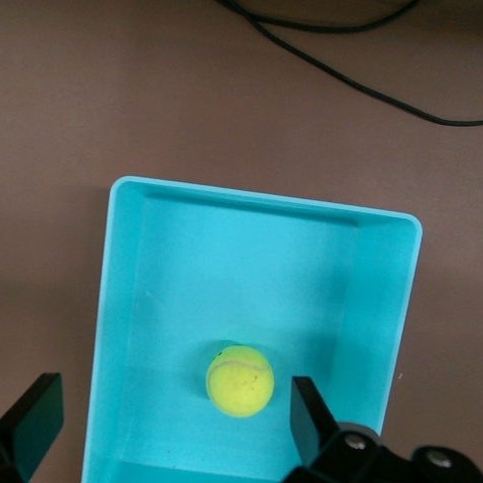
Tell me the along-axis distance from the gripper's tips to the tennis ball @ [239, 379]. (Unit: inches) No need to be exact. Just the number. 7
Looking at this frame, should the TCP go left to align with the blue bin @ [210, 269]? no
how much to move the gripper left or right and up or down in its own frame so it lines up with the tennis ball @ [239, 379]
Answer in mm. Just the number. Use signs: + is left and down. -43, 85
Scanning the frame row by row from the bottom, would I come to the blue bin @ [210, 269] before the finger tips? no
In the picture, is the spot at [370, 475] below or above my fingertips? below
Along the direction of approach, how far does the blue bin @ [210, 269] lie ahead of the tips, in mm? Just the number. 239
